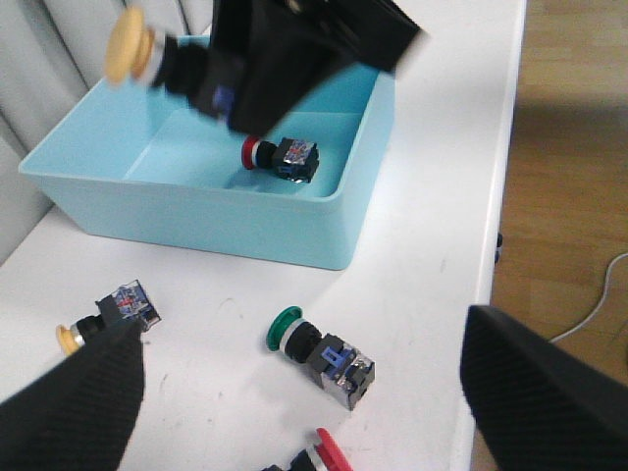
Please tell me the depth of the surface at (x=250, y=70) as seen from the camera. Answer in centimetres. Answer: That's 22.9 cm.
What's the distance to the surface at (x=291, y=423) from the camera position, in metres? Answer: Close to 0.339 m.
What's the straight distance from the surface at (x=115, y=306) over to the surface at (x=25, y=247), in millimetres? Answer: It comes to 183 mm.
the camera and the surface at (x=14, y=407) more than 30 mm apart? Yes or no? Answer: yes
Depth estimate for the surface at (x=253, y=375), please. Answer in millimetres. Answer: 369 mm.
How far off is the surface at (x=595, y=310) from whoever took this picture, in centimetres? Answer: The depth is 108.8 cm.
